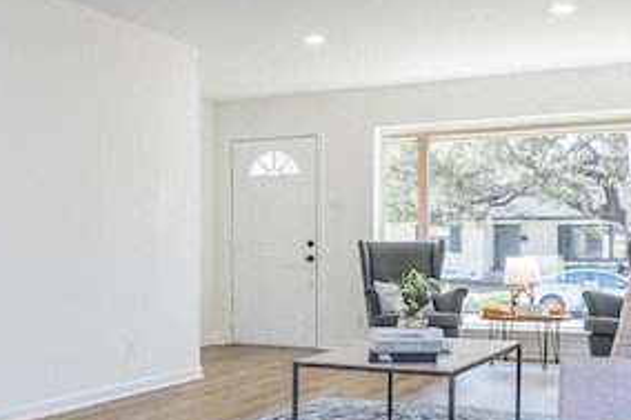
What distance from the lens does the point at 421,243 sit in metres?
7.25

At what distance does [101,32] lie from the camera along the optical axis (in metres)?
5.54

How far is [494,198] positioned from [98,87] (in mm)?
3985

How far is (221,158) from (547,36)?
348 cm

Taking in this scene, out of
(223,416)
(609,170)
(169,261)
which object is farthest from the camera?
(609,170)

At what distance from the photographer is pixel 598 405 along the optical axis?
279 centimetres

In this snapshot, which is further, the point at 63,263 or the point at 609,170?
the point at 609,170

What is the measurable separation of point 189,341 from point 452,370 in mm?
3178

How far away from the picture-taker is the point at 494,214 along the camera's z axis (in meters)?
8.18

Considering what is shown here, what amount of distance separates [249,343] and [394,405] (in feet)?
11.5

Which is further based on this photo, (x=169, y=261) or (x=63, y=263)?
(x=169, y=261)

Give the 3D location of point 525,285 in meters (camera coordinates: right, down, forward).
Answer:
(1.65, 0.61, 7.39)

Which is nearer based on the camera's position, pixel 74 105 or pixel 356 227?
pixel 74 105

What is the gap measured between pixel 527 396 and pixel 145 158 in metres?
2.87

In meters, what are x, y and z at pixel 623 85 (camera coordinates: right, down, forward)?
(2.37, -0.95, 7.42)

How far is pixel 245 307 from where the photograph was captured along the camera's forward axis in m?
8.63

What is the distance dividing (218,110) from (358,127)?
4.72ft

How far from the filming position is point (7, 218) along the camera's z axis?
4744 millimetres

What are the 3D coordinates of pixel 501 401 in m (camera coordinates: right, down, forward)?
(1.11, 1.15, 5.52)

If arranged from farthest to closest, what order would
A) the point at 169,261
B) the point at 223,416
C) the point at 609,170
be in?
the point at 609,170 > the point at 169,261 > the point at 223,416

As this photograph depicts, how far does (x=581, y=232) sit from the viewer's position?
7873 mm

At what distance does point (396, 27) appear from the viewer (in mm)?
6096

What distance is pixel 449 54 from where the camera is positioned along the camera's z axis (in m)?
6.91
